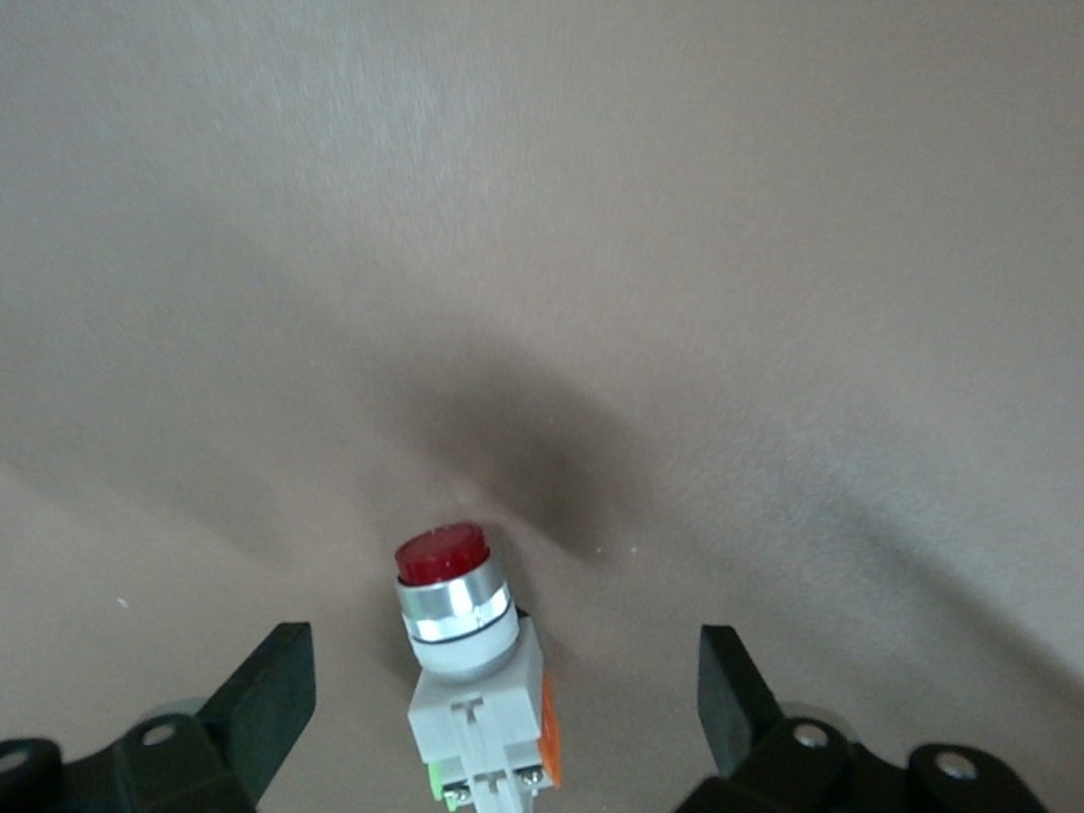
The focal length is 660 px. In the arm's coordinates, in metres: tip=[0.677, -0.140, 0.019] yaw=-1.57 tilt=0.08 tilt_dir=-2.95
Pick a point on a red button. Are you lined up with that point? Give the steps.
Red button: pixel (449, 551)
Going straight down, the gripper lands at: (506, 662)
Offset right in the picture ≈ -0.014 m
Offset up in the picture ≈ 0.028 m
Picture right, in the arm's axes = (cos(yaw), sin(yaw)) = (cos(-1.57), sin(-1.57)) = (0.001, -1.000)
Picture up, in the arm's axes = (-sin(yaw), cos(yaw)) = (1.000, 0.001)
Move = offset right · picture right + offset up · picture up = -0.014 · (0.001, -1.000) + 0.028 · (1.000, 0.001) = (0.028, 0.014) m
Goal = tip + move = (0.677, -0.140) + (0.028, 0.014) = (0.705, -0.126) m
Distance to move = √(0.028² + 0.014²) = 0.031 m
Lined up (within 0.02 m)? 0.031 ≥ 0.02, so no
